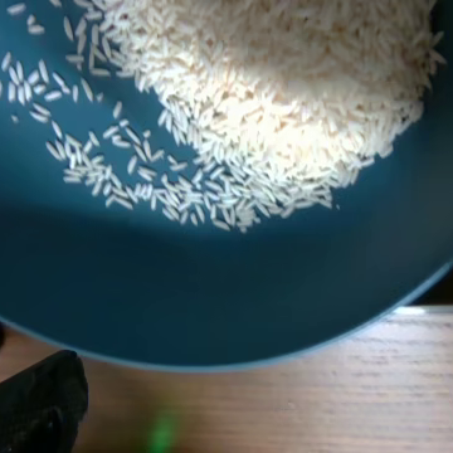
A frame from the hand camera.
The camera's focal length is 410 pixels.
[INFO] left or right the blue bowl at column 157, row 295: Left
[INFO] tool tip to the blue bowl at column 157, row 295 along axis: 0.054 m
